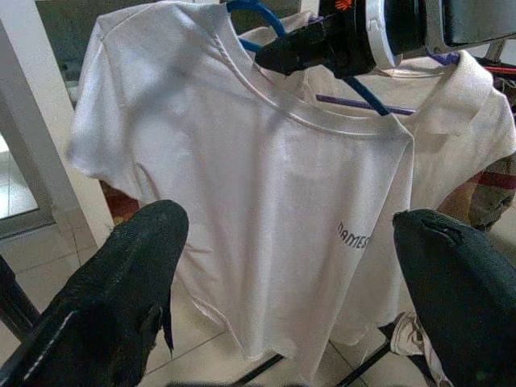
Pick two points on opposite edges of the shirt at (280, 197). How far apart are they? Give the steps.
Real span ≈ 47.2 cm
Edge pixels: (100, 17), (395, 312)
Apparent span = √((395 - 100)² + (312 - 17)²) = 417 px
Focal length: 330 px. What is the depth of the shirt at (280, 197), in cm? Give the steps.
Depth = focal length × real span / apparent span = 330 × 47.2 / 417 = 37.4 cm
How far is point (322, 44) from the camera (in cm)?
24.3
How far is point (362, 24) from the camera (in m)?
0.217
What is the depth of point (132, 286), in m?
0.067
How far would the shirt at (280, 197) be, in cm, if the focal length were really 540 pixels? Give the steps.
Depth = focal length × real span / apparent span = 540 × 47.2 / 417 = 61.1 cm
